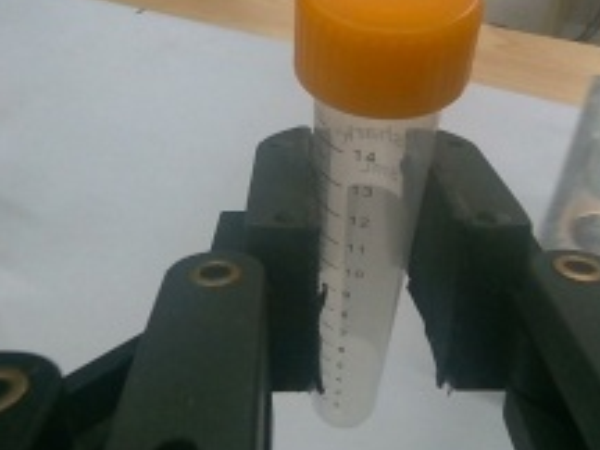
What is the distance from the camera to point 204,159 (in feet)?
1.100

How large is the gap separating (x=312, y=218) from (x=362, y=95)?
2.2 centimetres

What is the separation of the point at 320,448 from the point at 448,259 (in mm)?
162

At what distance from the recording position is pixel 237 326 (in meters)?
0.065

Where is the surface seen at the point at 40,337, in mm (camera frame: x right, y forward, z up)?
(-113, 269, -49)

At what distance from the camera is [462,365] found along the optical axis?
0.278 feet

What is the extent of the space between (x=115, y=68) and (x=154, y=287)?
7.59 inches

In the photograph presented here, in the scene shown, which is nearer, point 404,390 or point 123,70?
point 404,390

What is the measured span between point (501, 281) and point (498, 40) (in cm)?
38.5

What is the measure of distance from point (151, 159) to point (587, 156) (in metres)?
0.227

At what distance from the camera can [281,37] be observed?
450 mm

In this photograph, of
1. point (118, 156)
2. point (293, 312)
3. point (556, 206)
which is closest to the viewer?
point (293, 312)

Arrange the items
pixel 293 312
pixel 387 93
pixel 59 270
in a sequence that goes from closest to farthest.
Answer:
pixel 387 93 < pixel 293 312 < pixel 59 270

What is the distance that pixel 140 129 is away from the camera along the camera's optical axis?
35.9cm

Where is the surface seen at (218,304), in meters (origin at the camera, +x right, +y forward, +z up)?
(-0.009, 0.069, -0.009)

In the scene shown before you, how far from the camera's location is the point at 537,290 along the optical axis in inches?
2.86

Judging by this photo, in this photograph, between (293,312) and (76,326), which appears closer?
(293,312)

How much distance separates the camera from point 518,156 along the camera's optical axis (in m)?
0.311

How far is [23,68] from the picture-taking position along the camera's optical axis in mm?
416

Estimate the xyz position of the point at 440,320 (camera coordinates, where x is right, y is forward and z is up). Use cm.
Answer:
(2.0, 8.6, -1.4)

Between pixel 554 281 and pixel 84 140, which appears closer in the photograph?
pixel 554 281

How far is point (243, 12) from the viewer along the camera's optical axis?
47.9 cm
